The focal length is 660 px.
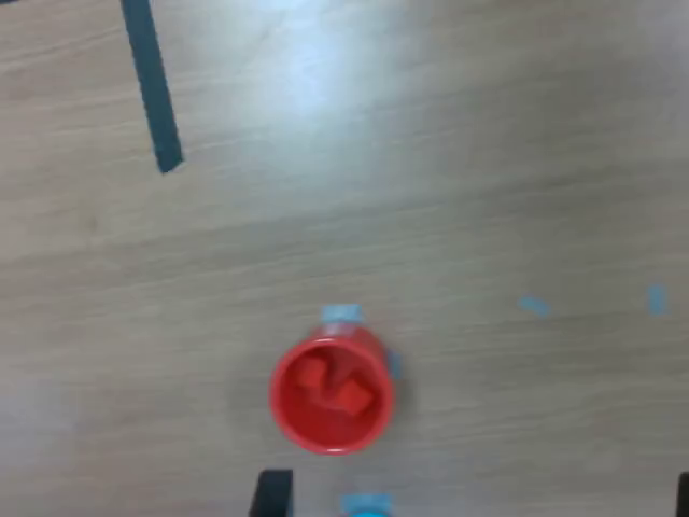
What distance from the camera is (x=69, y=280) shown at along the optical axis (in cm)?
58.7

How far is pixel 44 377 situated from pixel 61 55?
28.6 centimetres

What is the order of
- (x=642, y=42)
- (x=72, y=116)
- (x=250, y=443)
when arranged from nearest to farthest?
1. (x=642, y=42)
2. (x=72, y=116)
3. (x=250, y=443)

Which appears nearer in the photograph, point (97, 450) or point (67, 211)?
point (67, 211)

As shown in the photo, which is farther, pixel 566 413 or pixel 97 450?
pixel 97 450

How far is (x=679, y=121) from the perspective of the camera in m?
0.501

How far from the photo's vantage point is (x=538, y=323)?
1.788 ft

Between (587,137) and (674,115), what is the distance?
64 mm

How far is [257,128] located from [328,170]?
0.221 feet

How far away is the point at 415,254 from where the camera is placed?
21.48 inches

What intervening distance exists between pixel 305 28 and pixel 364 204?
14.5 cm

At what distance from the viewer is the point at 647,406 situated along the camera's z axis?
54.8 centimetres

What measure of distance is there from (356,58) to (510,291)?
0.225m

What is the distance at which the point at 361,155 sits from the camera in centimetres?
53.4

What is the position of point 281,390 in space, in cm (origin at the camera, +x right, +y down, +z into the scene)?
(-4.8, 10.2, 51.4)

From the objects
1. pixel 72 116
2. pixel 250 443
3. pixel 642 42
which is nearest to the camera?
pixel 642 42

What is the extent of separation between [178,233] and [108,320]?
10.5 centimetres

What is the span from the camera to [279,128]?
538 mm

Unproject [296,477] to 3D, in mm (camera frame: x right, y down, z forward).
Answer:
(-43, 197, 599)

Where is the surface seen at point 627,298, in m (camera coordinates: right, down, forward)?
(0.227, 0.031, 0.532)

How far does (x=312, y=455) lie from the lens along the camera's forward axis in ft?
1.946

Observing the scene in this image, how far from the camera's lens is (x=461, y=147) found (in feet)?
1.718

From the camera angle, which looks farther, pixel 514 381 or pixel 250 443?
pixel 250 443
